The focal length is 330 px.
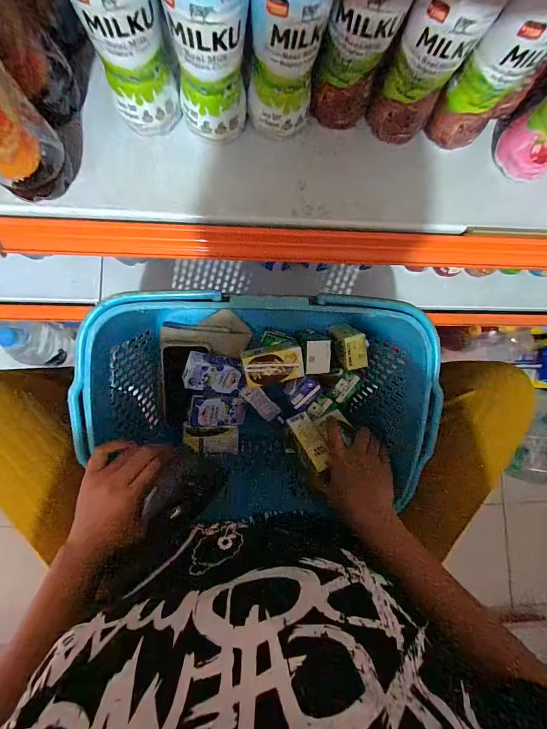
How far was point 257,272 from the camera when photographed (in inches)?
20.90

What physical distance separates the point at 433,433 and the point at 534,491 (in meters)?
0.91

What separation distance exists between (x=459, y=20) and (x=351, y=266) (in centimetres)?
35.4

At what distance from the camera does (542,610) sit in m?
1.04

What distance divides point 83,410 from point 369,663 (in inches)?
12.75

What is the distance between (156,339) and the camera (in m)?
0.51

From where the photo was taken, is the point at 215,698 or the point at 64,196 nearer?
the point at 215,698

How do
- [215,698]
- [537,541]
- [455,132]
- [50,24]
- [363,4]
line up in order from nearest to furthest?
[215,698], [363,4], [50,24], [455,132], [537,541]

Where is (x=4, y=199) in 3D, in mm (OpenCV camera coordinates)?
(-221, -136, 273)

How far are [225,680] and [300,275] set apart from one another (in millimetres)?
475

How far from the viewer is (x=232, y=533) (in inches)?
12.32

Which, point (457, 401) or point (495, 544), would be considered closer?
point (457, 401)

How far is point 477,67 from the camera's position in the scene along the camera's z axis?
0.804ft

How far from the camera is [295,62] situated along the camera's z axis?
0.23 m

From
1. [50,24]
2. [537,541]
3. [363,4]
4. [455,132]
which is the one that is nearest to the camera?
[363,4]

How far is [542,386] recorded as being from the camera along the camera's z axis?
0.82 m

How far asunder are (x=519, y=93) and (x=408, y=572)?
1.554 ft

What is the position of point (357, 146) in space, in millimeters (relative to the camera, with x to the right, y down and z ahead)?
(81, -212, 324)

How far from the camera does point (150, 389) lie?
0.52 meters

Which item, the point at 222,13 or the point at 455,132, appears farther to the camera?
the point at 455,132

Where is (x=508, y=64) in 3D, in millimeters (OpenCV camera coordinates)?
(164, -210, 233)

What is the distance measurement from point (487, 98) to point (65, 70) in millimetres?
328

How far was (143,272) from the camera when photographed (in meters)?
0.52
